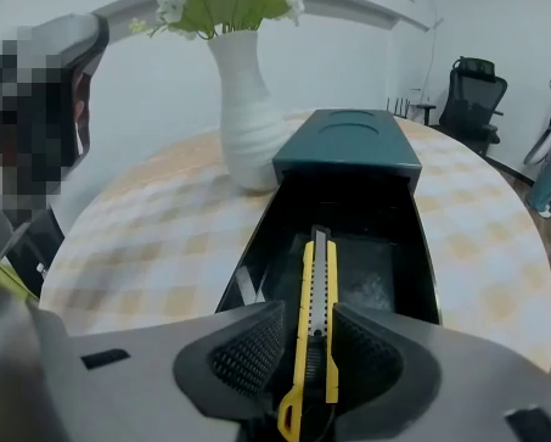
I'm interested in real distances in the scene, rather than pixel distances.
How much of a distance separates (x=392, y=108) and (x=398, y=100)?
117 millimetres

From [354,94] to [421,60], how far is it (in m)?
1.181

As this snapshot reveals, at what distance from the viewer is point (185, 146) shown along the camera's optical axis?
56.4cm

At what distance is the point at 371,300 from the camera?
0.127m

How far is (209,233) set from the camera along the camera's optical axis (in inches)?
8.77

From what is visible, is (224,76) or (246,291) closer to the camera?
(246,291)

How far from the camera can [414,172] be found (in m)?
0.132

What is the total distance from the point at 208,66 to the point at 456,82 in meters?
1.886

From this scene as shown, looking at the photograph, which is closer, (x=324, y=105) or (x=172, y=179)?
(x=172, y=179)

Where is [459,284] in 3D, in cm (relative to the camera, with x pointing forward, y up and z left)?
(10.4, -5.7, -15.3)

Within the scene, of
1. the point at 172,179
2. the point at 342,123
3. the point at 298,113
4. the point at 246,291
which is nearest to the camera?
the point at 246,291

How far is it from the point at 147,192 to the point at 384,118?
0.473 metres

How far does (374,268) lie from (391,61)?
2.210m

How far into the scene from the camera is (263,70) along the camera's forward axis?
0.976 metres

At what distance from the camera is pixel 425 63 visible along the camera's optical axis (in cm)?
127.5

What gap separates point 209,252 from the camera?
20.0cm

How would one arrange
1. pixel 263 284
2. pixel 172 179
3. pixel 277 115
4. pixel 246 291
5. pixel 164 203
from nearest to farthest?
pixel 246 291 < pixel 263 284 < pixel 277 115 < pixel 164 203 < pixel 172 179

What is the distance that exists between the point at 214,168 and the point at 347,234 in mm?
300

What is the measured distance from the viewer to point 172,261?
203mm

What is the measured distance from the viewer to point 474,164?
0.204 metres

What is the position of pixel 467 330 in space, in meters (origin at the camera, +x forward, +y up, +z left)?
(0.078, -0.086, -0.137)

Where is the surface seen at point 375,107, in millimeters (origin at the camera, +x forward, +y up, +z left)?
(1504, 1176, -977)
